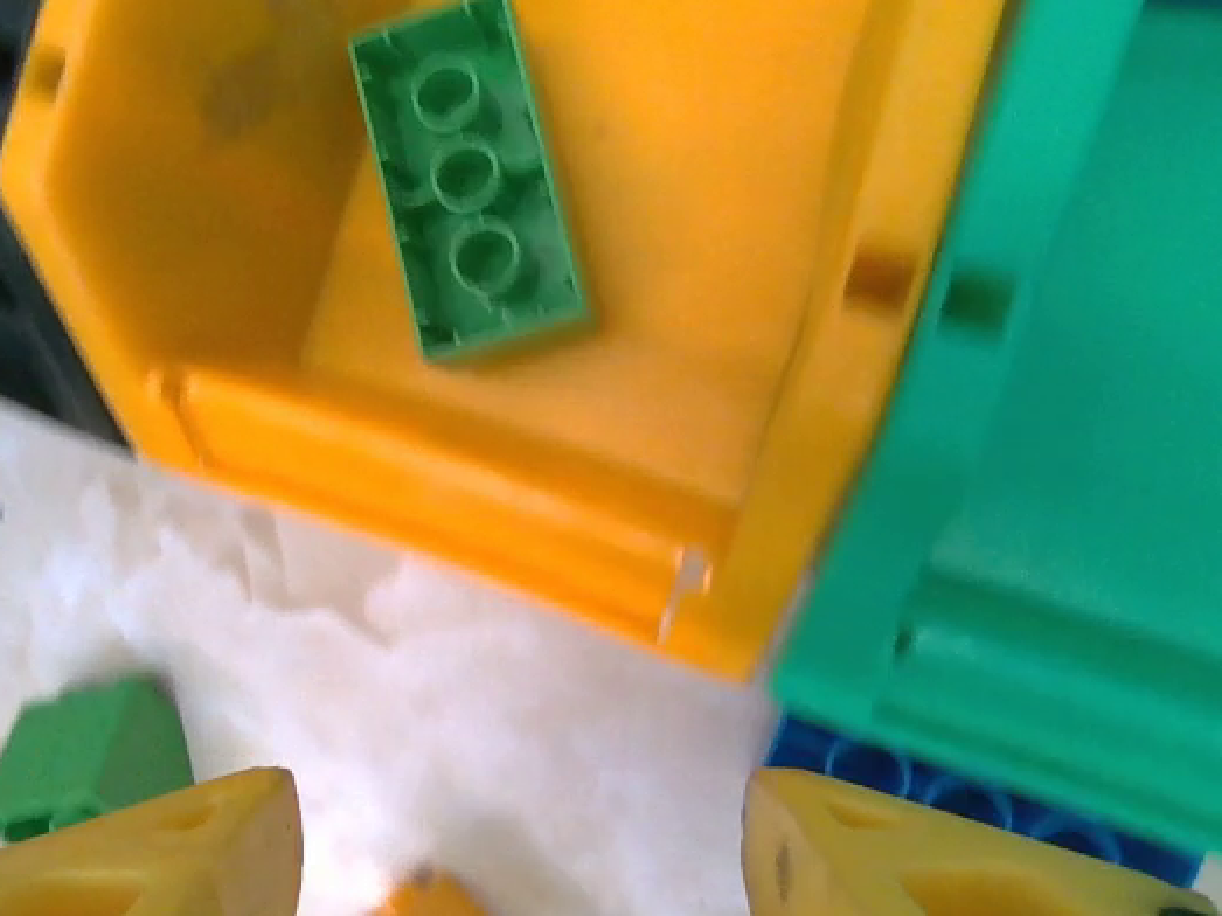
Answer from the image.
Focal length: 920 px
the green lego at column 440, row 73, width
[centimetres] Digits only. 3.2
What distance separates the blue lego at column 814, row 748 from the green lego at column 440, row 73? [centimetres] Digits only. 14.0
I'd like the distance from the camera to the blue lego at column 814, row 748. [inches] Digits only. 6.3
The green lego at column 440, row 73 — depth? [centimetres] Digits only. 17.1
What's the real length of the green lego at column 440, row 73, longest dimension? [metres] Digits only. 0.063
